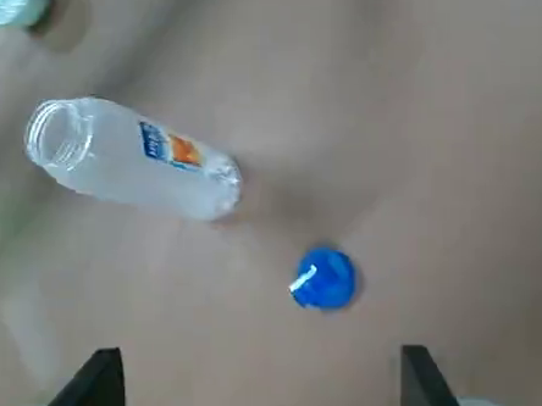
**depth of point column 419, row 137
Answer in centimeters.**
48.7 cm

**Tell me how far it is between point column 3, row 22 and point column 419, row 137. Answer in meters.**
0.767 m

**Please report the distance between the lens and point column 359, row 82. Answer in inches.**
21.0 in

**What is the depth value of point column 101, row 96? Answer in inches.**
29.2 in

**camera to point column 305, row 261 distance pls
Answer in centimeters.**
51.2 cm

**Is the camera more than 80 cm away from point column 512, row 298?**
no

